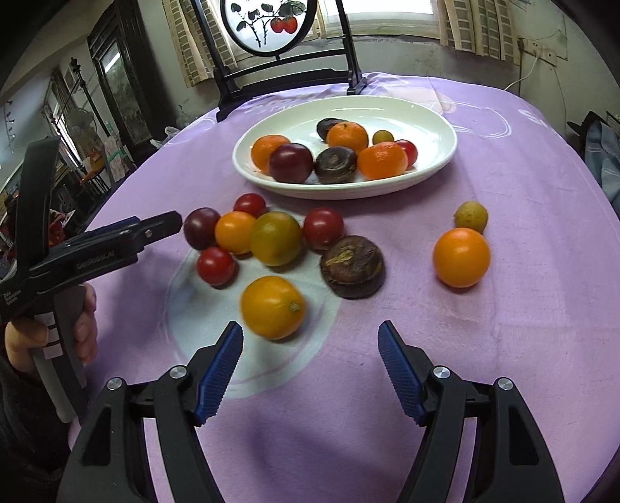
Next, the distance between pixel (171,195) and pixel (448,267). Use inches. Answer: It's about 13.7 inches.
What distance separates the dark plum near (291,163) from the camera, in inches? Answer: Estimated at 7.5 inches.
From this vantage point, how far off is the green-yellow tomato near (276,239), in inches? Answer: Maybe 6.0 inches.
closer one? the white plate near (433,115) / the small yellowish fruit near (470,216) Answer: I'd say the small yellowish fruit.
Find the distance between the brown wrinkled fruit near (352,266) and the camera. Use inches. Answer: 5.5 inches.
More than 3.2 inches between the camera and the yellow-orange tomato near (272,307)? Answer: Yes
